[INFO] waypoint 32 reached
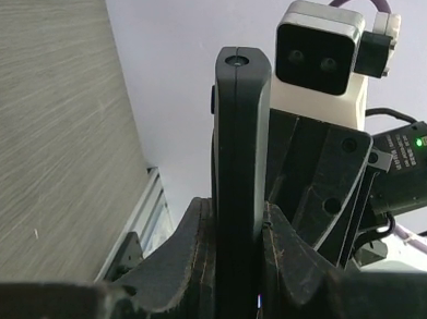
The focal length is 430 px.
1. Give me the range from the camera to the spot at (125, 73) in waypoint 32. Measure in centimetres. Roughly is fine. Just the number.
71
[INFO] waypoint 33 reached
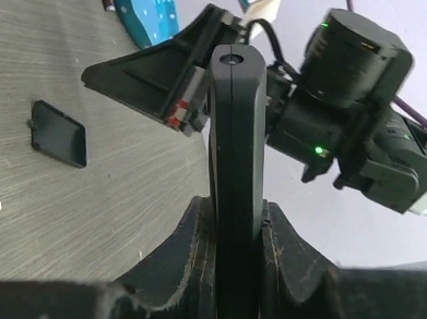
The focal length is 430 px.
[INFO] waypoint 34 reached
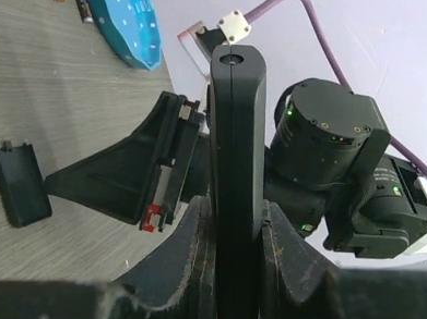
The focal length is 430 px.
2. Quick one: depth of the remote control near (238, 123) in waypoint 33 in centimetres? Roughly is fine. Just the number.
9
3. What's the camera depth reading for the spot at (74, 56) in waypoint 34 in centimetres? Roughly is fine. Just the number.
44
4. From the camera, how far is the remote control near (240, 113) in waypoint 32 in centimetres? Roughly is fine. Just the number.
9
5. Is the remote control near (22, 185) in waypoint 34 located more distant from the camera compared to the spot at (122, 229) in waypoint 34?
No
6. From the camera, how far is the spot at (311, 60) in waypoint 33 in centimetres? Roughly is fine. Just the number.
30
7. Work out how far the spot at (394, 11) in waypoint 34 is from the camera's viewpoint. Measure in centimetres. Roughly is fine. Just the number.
73
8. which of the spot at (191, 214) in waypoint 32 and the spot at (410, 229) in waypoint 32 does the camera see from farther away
spot at (410, 229) in waypoint 32
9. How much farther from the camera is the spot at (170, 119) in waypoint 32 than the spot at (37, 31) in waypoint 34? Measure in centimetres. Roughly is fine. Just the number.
35
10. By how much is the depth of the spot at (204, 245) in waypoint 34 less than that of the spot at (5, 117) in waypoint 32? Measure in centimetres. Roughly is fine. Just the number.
25
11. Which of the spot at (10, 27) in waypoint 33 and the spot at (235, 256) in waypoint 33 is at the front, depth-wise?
spot at (235, 256) in waypoint 33
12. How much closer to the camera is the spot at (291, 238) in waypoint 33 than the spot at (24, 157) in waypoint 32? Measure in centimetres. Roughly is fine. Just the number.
27
